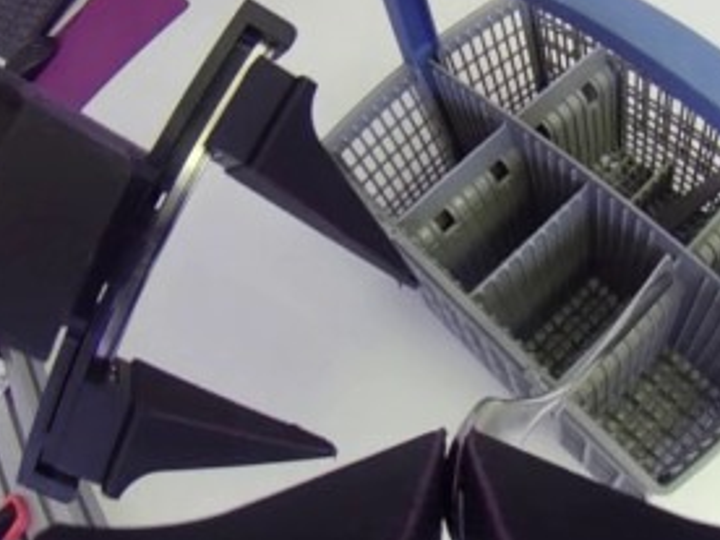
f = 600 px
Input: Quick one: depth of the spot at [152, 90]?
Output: 57.3 cm
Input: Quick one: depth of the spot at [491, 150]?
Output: 26.4 cm
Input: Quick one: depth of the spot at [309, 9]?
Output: 53.0 cm
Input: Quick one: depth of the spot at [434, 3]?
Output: 47.0 cm
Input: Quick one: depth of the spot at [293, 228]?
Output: 42.5 cm
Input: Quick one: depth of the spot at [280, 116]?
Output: 17.6 cm
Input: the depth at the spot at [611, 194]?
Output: 22.0 cm
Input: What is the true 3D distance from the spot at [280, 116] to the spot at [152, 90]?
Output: 46.3 cm
